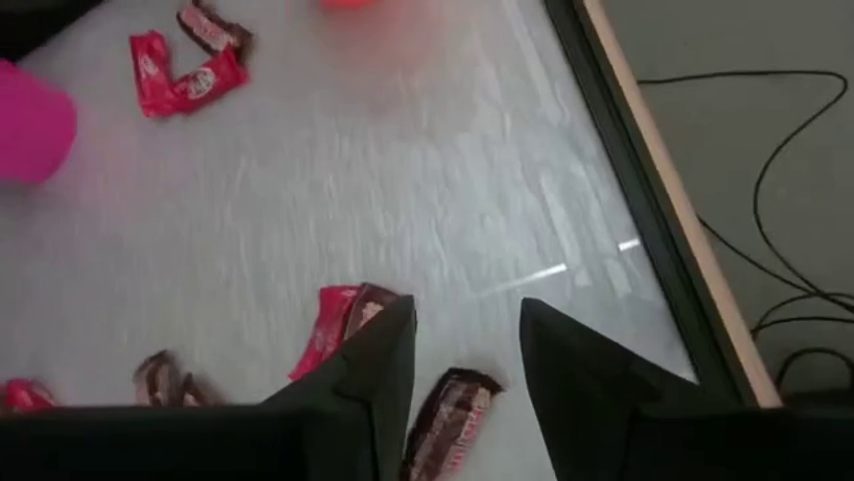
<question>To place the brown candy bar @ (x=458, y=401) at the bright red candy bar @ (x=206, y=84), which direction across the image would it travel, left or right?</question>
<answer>Left</answer>
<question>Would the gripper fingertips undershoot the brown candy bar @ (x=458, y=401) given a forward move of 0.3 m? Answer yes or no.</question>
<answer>No</answer>
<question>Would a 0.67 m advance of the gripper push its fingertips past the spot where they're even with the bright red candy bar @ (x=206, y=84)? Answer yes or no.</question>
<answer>Yes</answer>
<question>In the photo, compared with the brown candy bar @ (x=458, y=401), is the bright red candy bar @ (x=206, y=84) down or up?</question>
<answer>Up</answer>
